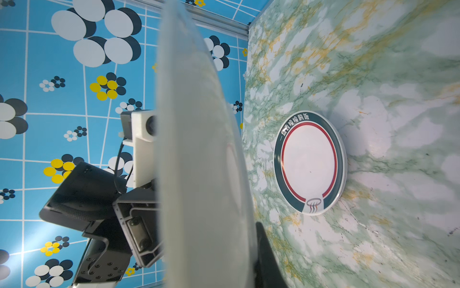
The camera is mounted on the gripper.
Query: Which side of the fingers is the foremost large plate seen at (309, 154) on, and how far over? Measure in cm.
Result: 13.3 centimetres to the right
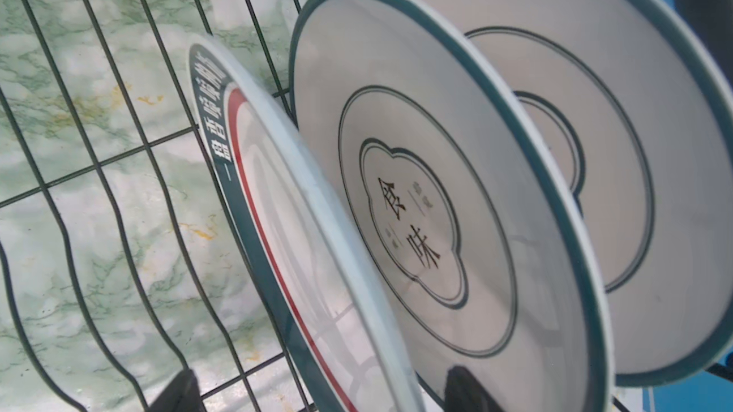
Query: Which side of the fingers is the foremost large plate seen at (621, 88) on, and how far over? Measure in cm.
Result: 8.3 centimetres to the right
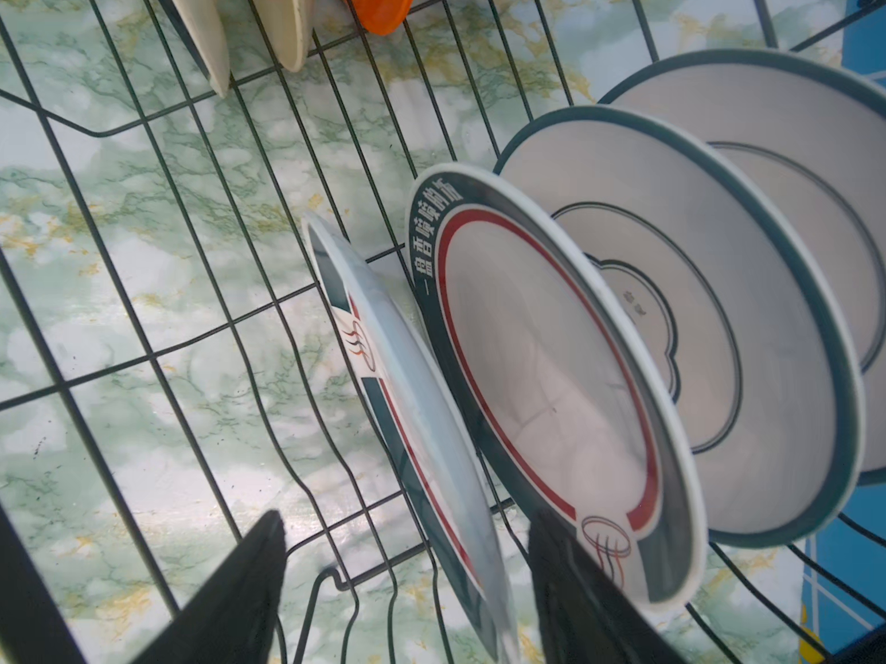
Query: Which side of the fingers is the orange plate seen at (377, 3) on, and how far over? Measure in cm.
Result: 1.3 centimetres to the left
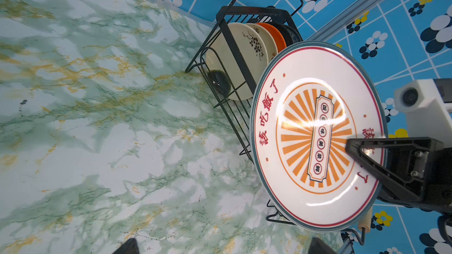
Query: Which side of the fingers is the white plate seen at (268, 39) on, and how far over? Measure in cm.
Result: 10.6 centimetres to the right
